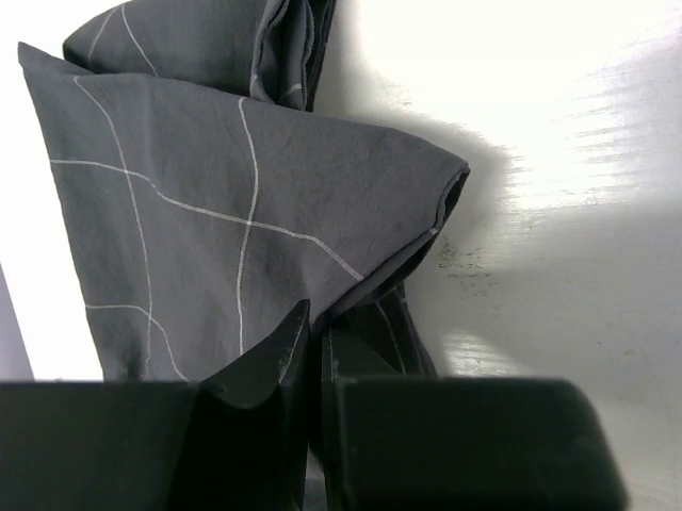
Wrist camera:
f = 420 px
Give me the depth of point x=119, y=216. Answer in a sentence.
In this image, the depth of point x=119, y=216 is roughly 0.24 m.
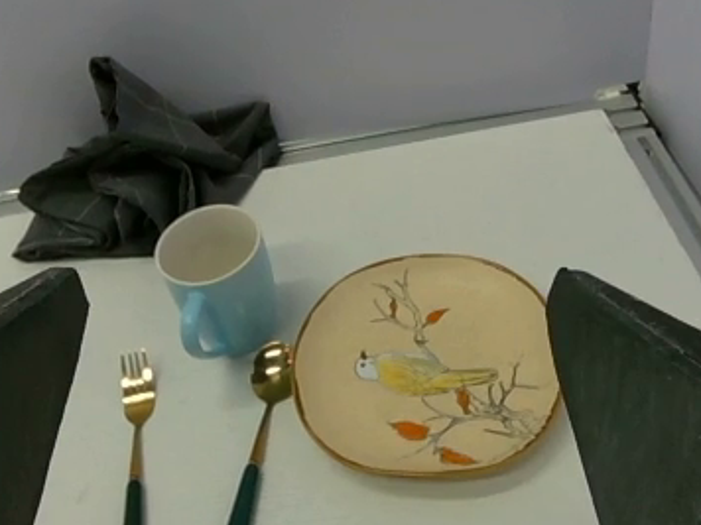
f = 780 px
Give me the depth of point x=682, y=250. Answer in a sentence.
In this image, the depth of point x=682, y=250 is roughly 0.63 m.
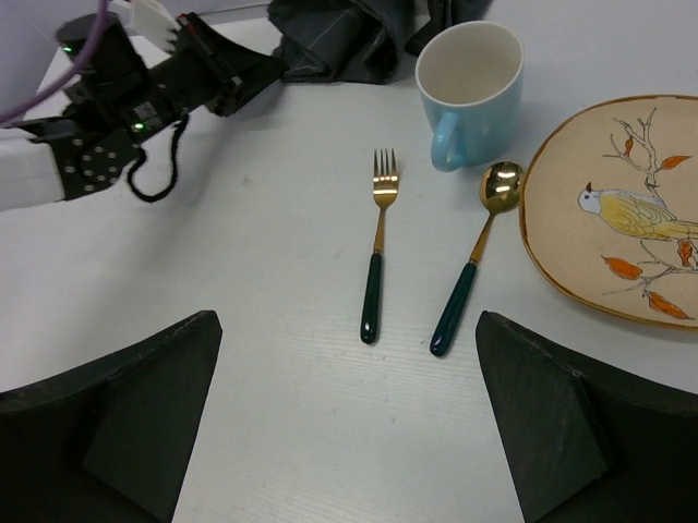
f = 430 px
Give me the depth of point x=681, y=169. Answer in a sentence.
In this image, the depth of point x=681, y=169 is roughly 0.33 m.
